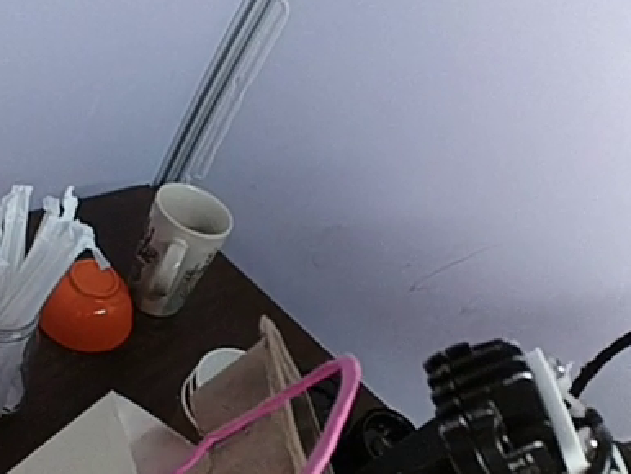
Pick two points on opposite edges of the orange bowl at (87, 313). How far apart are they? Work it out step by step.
Real size ~ 9.5 cm
Edge pixels: (70, 348), (114, 271)
Apparent size = sqrt((114 - 70)**2 + (348 - 271)**2) = 89 px
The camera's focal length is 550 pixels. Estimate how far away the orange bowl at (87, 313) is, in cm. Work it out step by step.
Depth = focal length * real size / apparent size = 550 * 9.5 / 89 = 58.7 cm
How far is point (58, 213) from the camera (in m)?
0.374
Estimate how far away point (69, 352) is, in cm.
54.3
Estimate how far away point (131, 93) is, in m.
0.678
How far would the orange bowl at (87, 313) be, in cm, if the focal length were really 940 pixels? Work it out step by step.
Depth = focal length * real size / apparent size = 940 * 9.5 / 89 = 100.3 cm
